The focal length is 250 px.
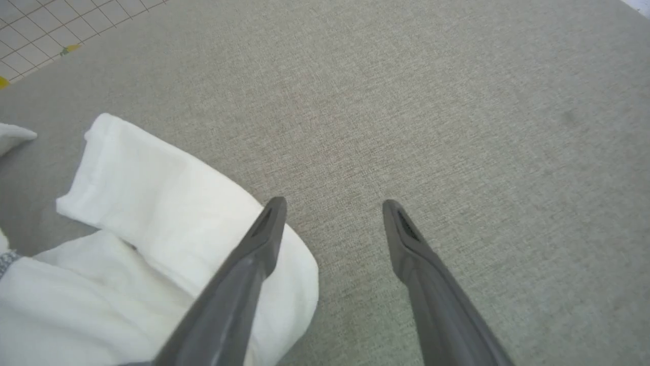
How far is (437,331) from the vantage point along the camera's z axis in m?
0.060

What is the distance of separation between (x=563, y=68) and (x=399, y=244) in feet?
0.575

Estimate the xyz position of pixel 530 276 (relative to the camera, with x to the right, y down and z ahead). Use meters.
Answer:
(0.094, 0.043, 0.112)

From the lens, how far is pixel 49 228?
0.477ft

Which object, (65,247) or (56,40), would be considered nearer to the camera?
(65,247)

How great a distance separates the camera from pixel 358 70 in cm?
16.8

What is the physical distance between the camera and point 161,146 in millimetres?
147

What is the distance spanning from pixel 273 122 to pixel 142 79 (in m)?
0.127

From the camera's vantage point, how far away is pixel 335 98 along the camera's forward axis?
0.160 meters

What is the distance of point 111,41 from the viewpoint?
23.2cm

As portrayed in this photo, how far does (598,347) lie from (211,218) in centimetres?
18.6

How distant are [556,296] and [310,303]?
0.111 meters

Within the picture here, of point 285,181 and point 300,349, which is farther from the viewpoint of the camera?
point 285,181

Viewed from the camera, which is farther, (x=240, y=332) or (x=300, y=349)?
(x=300, y=349)

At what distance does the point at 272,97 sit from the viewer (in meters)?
0.166

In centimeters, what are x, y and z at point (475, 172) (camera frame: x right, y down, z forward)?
(8.0, -0.6, 13.3)

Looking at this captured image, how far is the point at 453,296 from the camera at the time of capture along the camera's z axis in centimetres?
6.3
